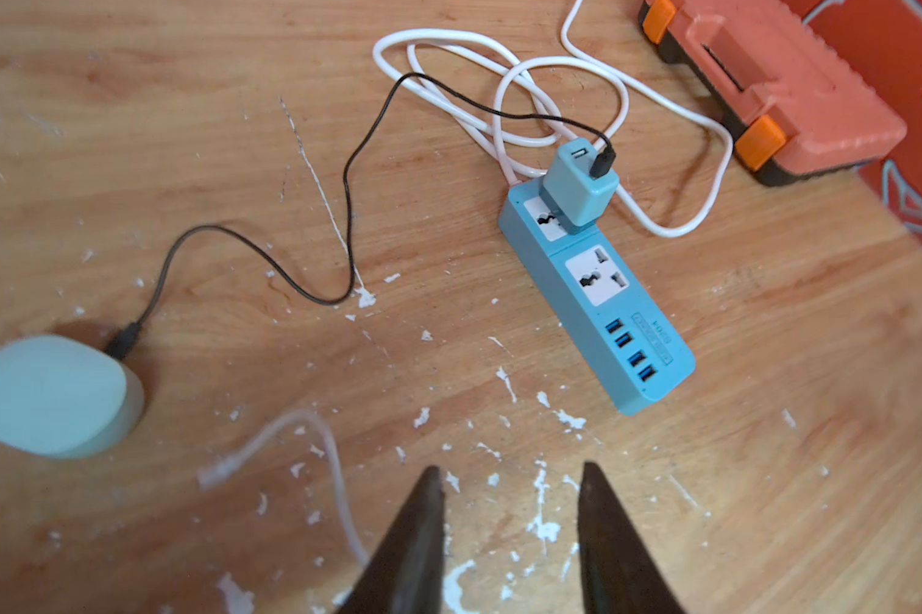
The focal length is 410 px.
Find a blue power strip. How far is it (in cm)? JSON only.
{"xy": [597, 305], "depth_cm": 25.8}
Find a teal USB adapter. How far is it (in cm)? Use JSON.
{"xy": [579, 186], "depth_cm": 24.9}
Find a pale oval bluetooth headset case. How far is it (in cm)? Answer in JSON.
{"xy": [46, 396], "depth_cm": 17.4}
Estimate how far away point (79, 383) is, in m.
0.179
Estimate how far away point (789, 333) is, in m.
0.325
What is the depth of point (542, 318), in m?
0.279
